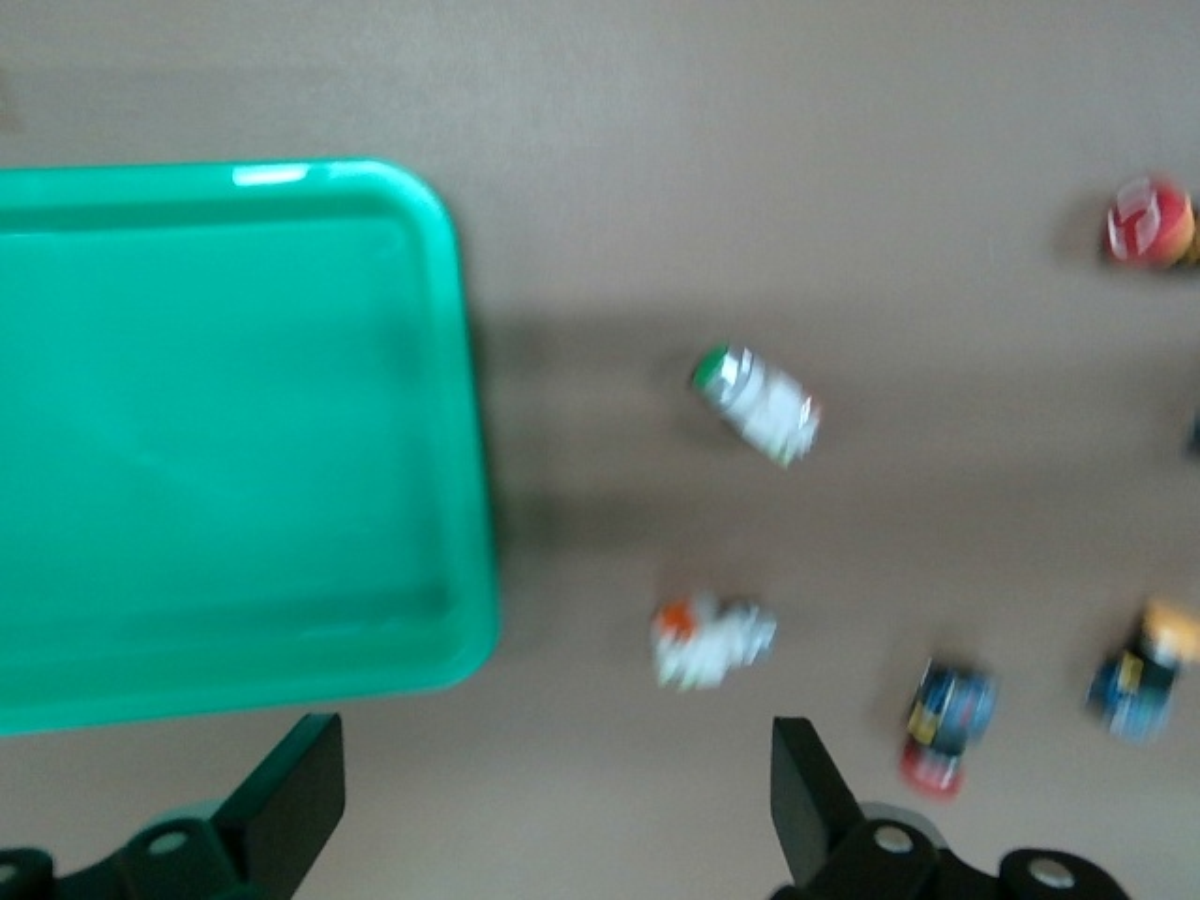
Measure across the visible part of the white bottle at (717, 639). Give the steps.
Actual size: about 7.3 cm
Edge pixels: (652, 645), (775, 634)
Size in the image = sqrt((775 - 652)^2 + (645 - 634)^2) = 123 px
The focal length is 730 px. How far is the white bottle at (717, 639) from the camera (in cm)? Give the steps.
Depth = focal length * actual size / size in the image = 730 * 7.3 / 123 = 43.3 cm
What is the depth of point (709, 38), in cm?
33.1
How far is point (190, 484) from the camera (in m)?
0.370
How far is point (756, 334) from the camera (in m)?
0.380
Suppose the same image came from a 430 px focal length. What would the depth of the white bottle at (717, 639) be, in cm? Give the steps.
Depth = focal length * actual size / size in the image = 430 * 7.3 / 123 = 25.5 cm
